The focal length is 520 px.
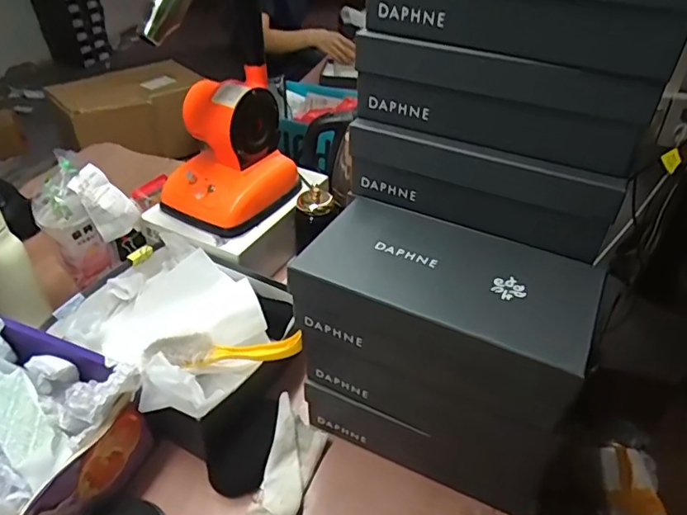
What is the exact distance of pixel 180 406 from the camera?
602 mm

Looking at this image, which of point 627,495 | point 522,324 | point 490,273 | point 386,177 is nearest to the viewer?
point 522,324

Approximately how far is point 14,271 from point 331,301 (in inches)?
20.33

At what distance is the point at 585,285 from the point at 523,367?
0.391 feet

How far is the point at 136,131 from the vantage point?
1.599m

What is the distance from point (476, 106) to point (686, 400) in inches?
40.63

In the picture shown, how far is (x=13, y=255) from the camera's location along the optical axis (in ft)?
2.457

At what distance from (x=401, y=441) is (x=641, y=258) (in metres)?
0.658

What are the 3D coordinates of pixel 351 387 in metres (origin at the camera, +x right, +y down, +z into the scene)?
(0.010, 0.159, 0.630)

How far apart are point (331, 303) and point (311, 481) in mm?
265

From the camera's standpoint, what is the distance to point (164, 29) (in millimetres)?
666

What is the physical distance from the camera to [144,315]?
2.659 ft

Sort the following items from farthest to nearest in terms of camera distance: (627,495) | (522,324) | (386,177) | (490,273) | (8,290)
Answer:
(627,495)
(8,290)
(386,177)
(490,273)
(522,324)

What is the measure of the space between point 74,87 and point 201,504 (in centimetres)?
148.6

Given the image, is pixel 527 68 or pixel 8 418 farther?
pixel 8 418

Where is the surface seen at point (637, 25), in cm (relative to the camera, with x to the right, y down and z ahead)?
(22.1, -17.5, 38.8)

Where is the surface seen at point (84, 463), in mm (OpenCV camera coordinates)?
(-277, 220, 551)

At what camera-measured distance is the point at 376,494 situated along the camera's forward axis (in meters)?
0.656

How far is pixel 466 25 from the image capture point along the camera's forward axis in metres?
0.472

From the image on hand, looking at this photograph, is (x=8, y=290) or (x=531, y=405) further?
(x=8, y=290)

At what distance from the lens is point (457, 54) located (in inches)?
20.24

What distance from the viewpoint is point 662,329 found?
1082 mm

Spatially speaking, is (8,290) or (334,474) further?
(8,290)
